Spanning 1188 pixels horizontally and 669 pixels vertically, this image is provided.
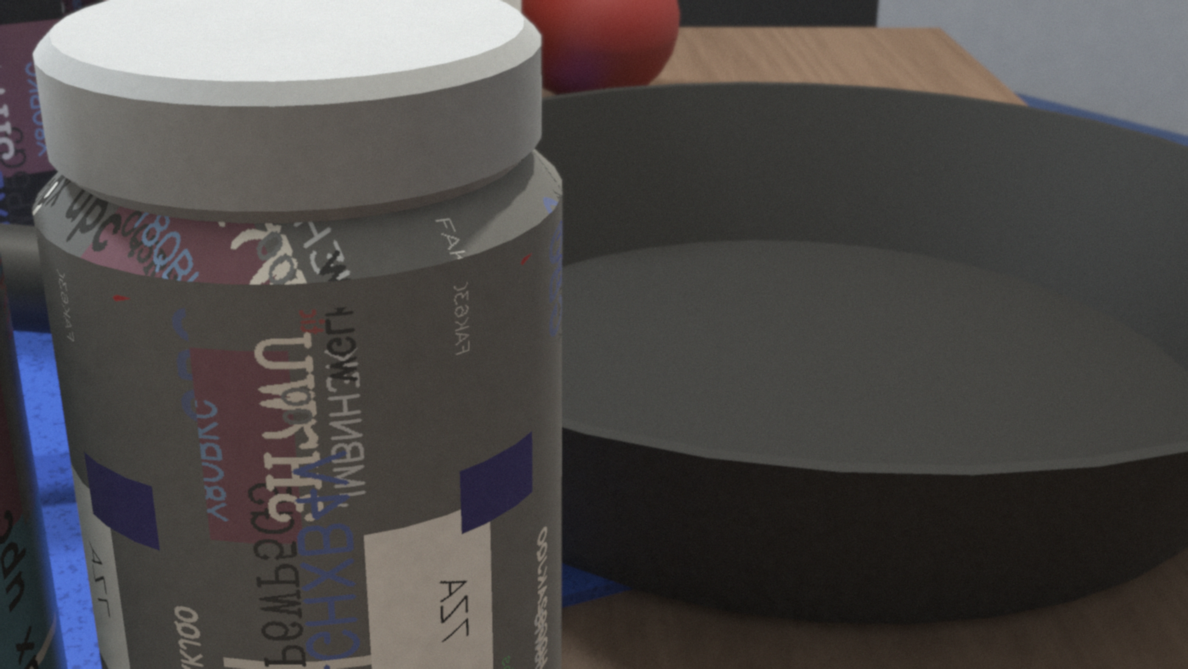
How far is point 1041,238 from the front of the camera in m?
0.418

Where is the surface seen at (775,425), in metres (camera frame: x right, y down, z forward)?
(0.041, 0.021, 0.338)

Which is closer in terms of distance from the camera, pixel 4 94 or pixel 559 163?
pixel 4 94

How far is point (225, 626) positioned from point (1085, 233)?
30.3 cm

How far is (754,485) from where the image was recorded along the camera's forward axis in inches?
9.57

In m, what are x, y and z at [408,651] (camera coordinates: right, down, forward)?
(-0.022, 0.037, 0.176)

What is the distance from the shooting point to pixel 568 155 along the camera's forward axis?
43.3cm

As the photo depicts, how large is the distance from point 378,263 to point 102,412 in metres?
0.038

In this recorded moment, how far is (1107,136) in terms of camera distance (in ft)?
1.353

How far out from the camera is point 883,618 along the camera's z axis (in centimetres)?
27.4

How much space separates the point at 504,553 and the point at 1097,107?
3.998 m

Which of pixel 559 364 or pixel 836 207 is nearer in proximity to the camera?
pixel 559 364

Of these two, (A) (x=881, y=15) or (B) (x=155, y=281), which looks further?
(A) (x=881, y=15)

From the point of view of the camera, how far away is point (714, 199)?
44.6cm

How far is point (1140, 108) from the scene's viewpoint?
3.808m

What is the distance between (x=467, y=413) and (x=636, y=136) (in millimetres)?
283

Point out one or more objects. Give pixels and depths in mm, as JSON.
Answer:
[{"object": "pan", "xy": [857, 348], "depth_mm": 376}]

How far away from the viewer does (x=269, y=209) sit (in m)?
0.153
